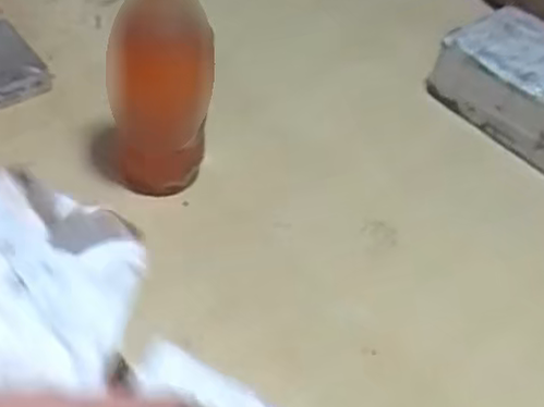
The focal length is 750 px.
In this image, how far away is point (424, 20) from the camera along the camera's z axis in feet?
2.635

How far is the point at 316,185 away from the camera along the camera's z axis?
63.0cm

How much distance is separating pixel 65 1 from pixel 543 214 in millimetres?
518

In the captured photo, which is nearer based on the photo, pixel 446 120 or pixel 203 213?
pixel 203 213

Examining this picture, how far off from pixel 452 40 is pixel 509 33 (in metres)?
0.051

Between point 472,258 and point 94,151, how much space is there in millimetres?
312

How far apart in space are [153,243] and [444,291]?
22.3 centimetres

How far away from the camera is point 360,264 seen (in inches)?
23.11

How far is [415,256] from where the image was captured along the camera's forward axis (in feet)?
1.952

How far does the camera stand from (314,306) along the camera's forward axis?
1.833ft

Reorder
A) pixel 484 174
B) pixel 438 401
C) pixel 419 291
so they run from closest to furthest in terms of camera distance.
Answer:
1. pixel 438 401
2. pixel 419 291
3. pixel 484 174

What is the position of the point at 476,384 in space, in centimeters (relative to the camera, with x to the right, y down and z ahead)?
(13.6, 12.2, 52.6)

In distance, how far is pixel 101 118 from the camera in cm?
65.2

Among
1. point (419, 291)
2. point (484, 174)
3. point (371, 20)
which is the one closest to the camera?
point (419, 291)

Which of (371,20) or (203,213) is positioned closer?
(203,213)

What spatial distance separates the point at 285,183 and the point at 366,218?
72 millimetres

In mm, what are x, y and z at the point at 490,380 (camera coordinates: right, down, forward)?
(145, 119, 528)

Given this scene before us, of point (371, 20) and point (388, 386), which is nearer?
point (388, 386)

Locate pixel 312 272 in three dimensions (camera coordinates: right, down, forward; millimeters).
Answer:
(29, 52, 578)

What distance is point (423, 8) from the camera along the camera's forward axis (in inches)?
32.07

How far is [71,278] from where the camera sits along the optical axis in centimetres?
38.0

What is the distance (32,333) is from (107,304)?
0.155 ft

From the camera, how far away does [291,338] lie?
1.769ft
